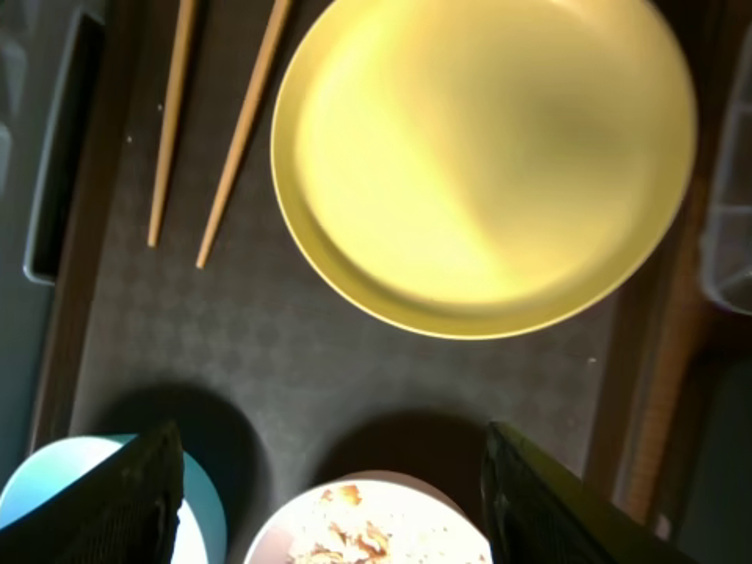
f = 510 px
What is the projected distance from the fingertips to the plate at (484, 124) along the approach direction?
185 mm
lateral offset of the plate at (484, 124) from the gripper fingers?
right by 76 mm
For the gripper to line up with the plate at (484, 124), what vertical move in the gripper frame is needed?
up by 37 mm
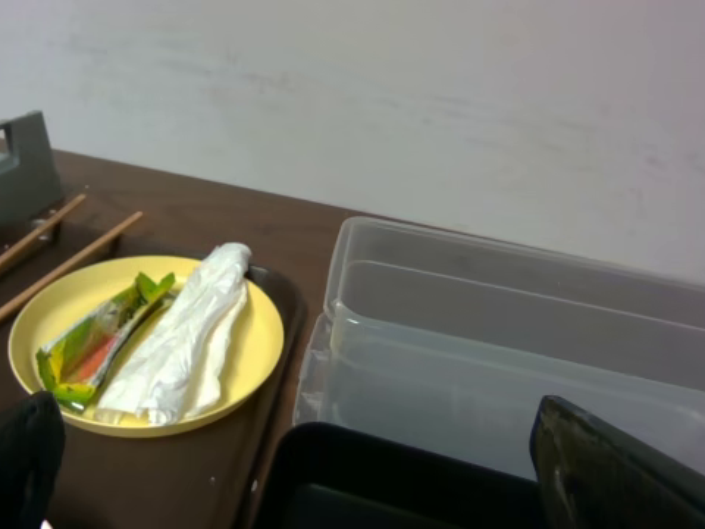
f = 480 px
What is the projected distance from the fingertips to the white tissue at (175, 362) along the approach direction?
174 mm
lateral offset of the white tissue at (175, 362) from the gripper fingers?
left by 74 mm
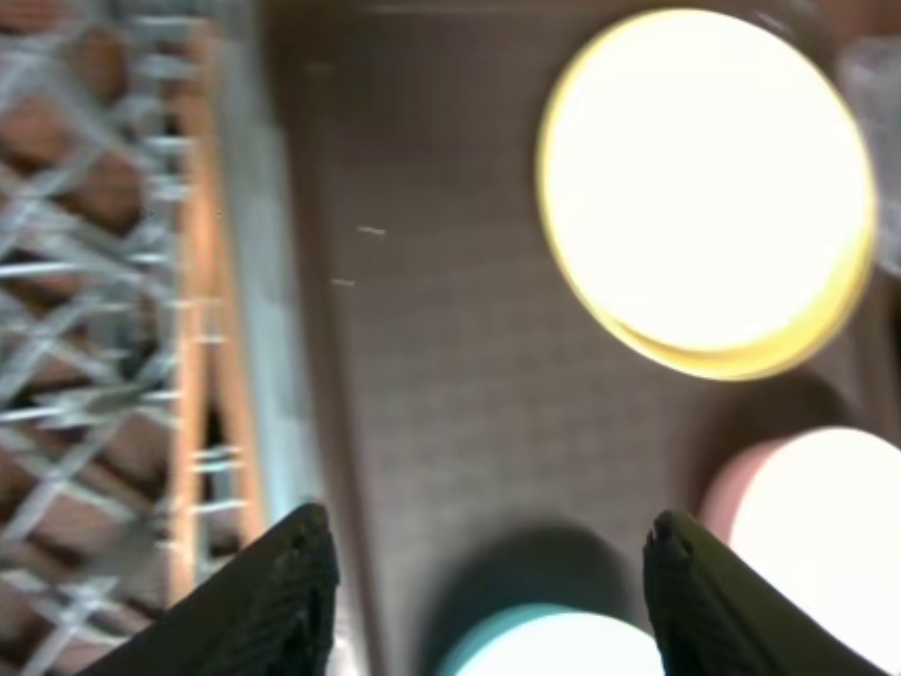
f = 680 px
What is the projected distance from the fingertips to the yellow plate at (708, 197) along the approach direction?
273 mm
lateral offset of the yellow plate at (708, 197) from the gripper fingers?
right by 113 mm
